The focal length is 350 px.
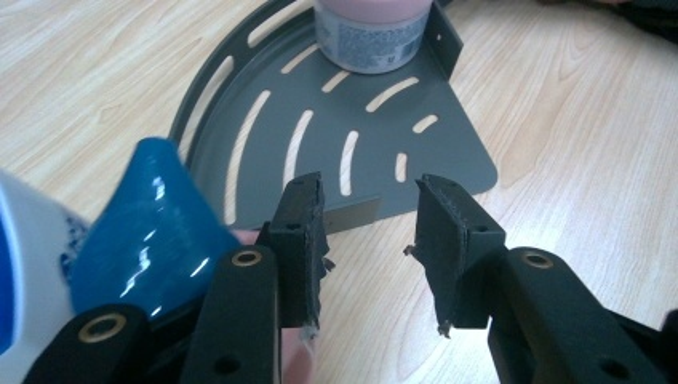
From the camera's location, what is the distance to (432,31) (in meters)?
0.292

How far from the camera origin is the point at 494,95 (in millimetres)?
288

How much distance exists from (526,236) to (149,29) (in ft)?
1.174

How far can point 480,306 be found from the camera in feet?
0.263

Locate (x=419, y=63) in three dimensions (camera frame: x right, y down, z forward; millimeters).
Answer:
(70, -112, 299)

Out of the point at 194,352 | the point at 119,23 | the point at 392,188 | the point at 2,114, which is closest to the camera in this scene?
the point at 194,352

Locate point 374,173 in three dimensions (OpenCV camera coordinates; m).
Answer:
(0.026, -0.014, 0.252)

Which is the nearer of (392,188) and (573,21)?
(392,188)

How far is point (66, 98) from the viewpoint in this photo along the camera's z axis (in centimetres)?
27.7

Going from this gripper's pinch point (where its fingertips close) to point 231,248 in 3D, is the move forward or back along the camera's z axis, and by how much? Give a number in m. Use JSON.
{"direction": "back", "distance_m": 0.037}

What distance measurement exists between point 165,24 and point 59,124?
0.414 feet

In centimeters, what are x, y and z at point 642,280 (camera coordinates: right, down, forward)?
(19.6, 5.7, 22.3)

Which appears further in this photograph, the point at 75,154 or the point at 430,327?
the point at 75,154

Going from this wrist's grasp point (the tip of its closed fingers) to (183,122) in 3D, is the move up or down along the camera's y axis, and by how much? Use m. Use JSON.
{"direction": "up", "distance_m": 0.054}

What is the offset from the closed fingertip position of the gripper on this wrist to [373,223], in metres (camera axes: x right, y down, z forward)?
(0.014, 0.013, 0.122)

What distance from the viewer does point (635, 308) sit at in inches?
8.47

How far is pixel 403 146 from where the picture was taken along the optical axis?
262 millimetres

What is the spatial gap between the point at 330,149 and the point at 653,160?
0.247 m

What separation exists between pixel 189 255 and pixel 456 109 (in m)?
0.251

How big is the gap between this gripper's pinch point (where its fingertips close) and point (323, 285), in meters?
0.117

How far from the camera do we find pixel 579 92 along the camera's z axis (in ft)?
0.957

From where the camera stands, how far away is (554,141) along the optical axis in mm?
269

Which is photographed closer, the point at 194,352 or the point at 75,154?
the point at 194,352

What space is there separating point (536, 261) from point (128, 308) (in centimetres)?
7.9

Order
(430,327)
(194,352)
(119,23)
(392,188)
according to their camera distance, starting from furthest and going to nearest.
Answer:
1. (119,23)
2. (392,188)
3. (430,327)
4. (194,352)

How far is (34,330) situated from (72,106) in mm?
253

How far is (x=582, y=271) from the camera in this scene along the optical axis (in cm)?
22.5
